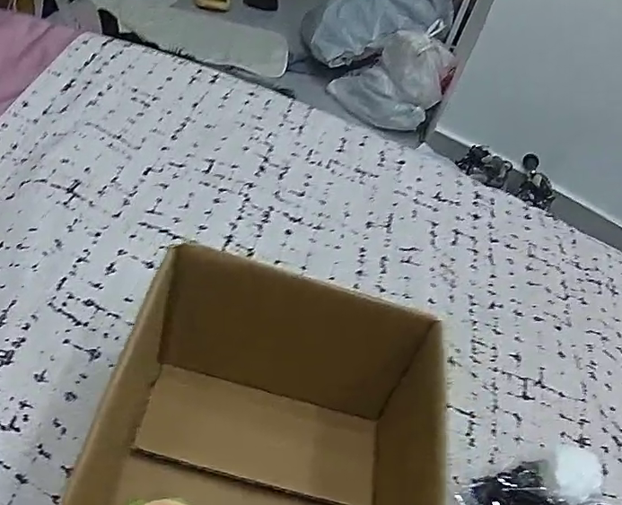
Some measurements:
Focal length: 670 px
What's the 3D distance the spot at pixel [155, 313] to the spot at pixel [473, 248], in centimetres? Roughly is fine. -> It's about 37 centimetres.
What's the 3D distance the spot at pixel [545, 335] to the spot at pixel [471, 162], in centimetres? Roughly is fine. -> It's about 101 centimetres.
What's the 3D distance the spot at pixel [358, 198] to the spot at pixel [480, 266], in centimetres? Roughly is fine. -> It's about 13 centimetres.
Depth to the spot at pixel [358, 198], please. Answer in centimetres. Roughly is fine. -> 61 centimetres from the camera.
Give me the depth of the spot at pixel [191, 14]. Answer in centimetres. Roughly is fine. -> The spot at pixel [191, 14] sits about 184 centimetres away.
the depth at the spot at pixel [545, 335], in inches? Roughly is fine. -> It's roughly 22 inches from the lens.
